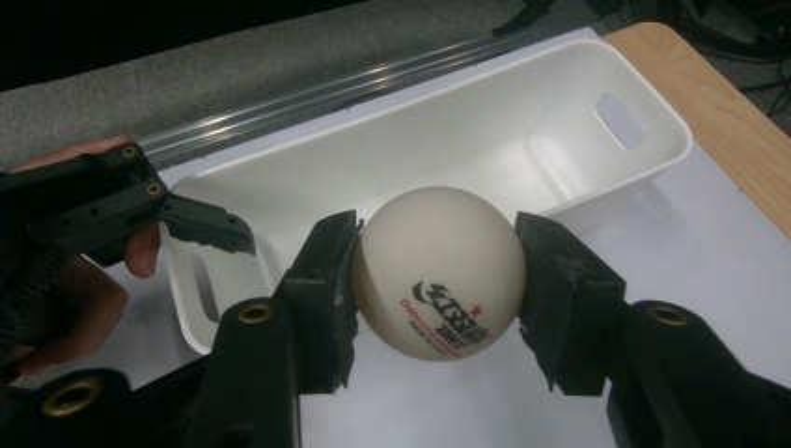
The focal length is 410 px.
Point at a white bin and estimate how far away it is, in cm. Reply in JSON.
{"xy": [541, 135], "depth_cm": 32.3}
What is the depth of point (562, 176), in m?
0.31
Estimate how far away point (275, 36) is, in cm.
134.7
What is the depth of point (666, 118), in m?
0.23
